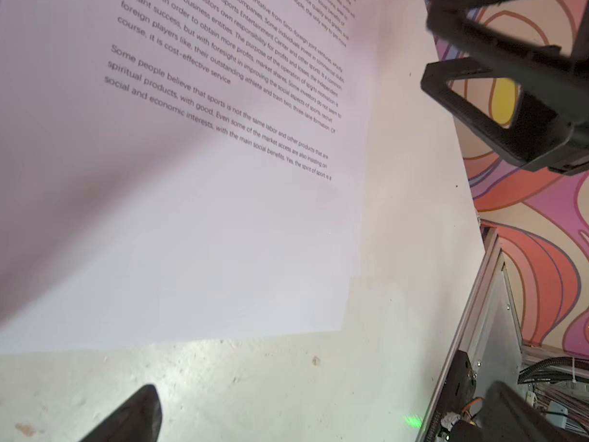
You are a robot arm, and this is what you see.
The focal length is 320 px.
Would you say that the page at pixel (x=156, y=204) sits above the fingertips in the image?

yes

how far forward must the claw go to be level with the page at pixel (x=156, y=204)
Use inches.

around 3.0 in

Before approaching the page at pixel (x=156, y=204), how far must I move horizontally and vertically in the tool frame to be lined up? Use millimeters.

73 mm to the left, then 27 mm up

